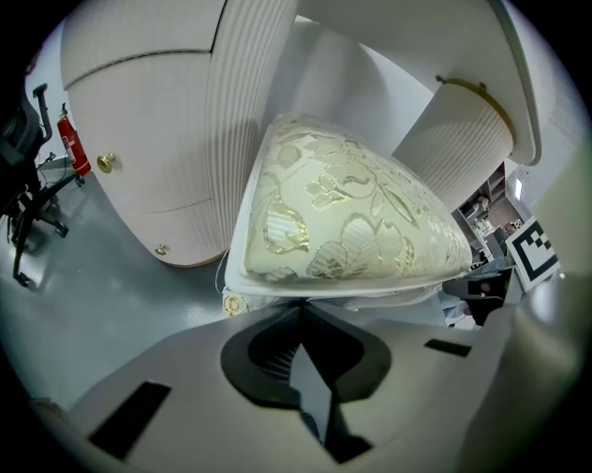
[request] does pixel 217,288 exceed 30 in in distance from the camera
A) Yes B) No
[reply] B) No
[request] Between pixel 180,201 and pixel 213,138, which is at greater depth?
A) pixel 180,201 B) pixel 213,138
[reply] A) pixel 180,201
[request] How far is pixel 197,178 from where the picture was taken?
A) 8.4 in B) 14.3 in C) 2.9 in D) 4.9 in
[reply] A) 8.4 in
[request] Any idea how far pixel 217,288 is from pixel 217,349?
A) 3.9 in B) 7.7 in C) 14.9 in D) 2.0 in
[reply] C) 14.9 in
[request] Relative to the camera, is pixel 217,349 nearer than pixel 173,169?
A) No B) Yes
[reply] B) Yes
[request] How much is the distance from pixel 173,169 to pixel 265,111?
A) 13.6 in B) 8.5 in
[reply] B) 8.5 in
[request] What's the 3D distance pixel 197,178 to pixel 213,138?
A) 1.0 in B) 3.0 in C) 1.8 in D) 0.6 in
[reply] B) 3.0 in
